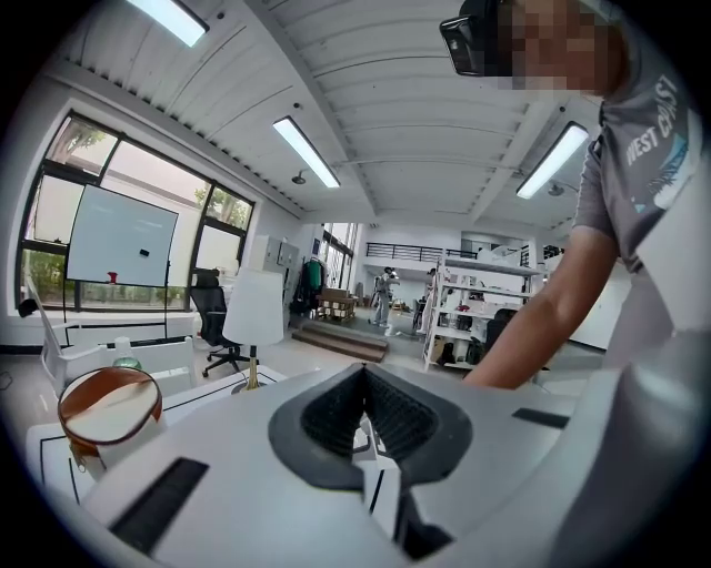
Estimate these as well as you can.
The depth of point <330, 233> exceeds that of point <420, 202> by 1.85 metres.
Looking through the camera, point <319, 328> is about 3.32 metres away.
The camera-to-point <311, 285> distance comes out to 3.96 metres.
